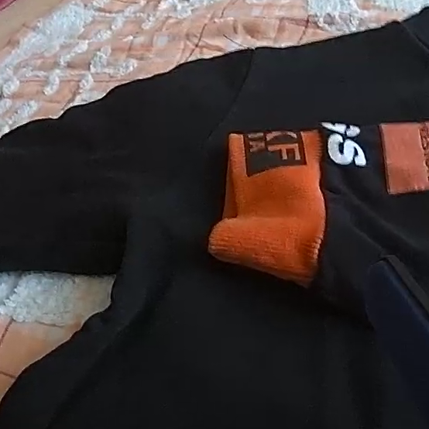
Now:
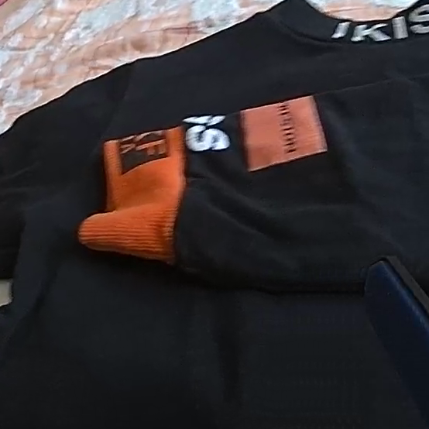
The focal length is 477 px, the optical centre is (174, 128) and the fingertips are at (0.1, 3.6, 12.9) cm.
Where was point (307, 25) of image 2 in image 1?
out of view
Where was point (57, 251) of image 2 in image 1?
[169, 256]
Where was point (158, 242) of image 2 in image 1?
[300, 263]
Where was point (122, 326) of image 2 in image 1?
[248, 354]
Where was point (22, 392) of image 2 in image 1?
[119, 418]
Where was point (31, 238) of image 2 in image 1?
[138, 235]
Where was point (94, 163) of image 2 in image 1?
[211, 157]
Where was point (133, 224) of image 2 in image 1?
[272, 238]
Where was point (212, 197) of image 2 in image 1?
[356, 219]
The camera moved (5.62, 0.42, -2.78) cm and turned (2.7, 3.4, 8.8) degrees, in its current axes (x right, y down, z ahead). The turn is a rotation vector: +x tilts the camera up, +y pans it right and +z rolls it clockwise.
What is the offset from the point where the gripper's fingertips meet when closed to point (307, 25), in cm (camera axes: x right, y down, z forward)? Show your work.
Match in image 1: out of view, so can't triangulate
Depth ≈ 31.0 cm
Right of the camera ≈ 9.0 cm
Down from the camera ≈ -7.0 cm
From the fingertips = (right, down, depth) - fingertips = (9.0, -7.0, 31.0) - (0.1, 3.6, 12.9) = (8.9, -10.6, 18.1) cm
Between the fingers? no
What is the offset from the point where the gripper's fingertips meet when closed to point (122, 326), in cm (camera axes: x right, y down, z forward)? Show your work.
Match in image 1: (248, 354)
Lens distortion: too large to triangulate
Depth ≈ 19.8 cm
Right of the camera ≈ -2.3 cm
Down from the camera ≈ 8.8 cm
From the fingertips = (right, down, depth) - fingertips = (-2.3, 8.8, 19.8) - (0.1, 3.6, 12.9) = (-2.4, 5.2, 6.9) cm
Between the fingers? no
